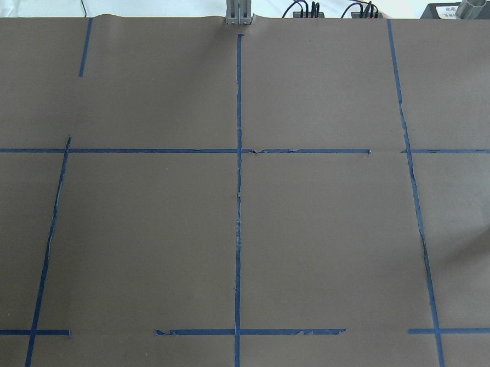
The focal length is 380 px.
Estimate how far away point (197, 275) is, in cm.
79.5
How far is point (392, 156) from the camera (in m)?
0.898
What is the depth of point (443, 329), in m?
0.763
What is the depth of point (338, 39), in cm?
102.3
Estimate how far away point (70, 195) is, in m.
0.855
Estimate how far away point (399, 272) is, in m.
0.799
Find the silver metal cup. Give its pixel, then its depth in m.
(467, 9), 1.076 m
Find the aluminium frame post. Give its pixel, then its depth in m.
(238, 12), 0.988 m
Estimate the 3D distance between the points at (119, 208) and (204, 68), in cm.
41.8
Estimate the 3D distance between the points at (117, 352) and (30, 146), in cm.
51.5
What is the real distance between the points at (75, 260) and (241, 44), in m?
0.673
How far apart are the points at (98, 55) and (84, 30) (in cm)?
10.6
